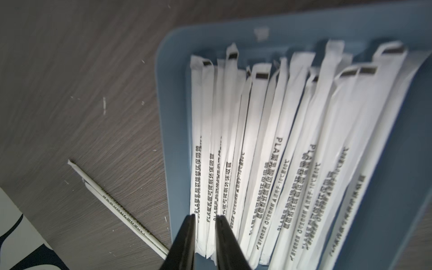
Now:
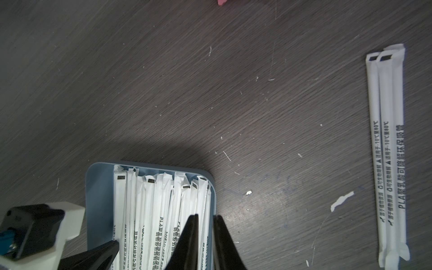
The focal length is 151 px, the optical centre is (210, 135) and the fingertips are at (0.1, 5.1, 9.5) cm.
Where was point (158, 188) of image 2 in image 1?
[277, 87]
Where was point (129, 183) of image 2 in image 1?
[221, 83]
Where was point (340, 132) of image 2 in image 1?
out of view
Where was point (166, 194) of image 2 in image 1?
[294, 95]
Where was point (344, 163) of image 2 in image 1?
out of view
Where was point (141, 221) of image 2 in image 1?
[239, 147]
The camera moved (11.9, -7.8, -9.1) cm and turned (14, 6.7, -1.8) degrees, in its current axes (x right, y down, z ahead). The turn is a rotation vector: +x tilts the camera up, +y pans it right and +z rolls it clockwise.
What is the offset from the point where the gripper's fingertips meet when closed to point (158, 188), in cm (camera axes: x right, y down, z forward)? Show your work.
Match in image 1: (277, 87)
Lens distortion: small
With the camera's turn undone = (277, 87) rotated by (-14, -6.7, 1.8) degrees = (255, 128)
Parallax in x = 255 - 158 = 97 px
Pixels from centre = 255 - 210 = 45 px
Depth = (focal length · move right - pixels from centre · move ahead) / parallax = (151 · 11.9 - 45 · (-9.1)) / 97 = (1796.9 - (-409.5)) / 97 = 2206.4 / 97 = 22.7 cm
Right of the camera ≈ -7.7 cm
Down from the camera ≈ 7.4 cm
Offset = (right, down, depth) - fingertips = (-7.7, 7.4, 22.7) - (0.1, 5.1, 9.5) = (-7.8, 2.3, 13.2) cm
Is that point where the fingertips would close? no
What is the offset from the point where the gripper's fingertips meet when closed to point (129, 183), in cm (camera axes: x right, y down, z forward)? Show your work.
Match in image 1: (221, 83)
Lens distortion: small
With the camera's turn undone = (221, 83) rotated by (-14, -6.7, 1.8) degrees = (204, 122)
Parallax in x = 204 - 129 = 75 px
Pixels from centre = 204 - 210 = -6 px
Depth = (focal length · move right - pixels from centre · move ahead) / parallax = (151 · 11.9 - (-6) · (-9.1)) / 75 = (1796.9 - 54.6) / 75 = 1742.3 / 75 = 23.2 cm
Right of the camera ≈ -12.2 cm
Down from the camera ≈ 6.8 cm
Offset = (right, down, depth) - fingertips = (-12.2, 6.8, 23.2) - (0.1, 5.1, 9.5) = (-12.3, 1.7, 13.7) cm
Is that point where the fingertips would close? no
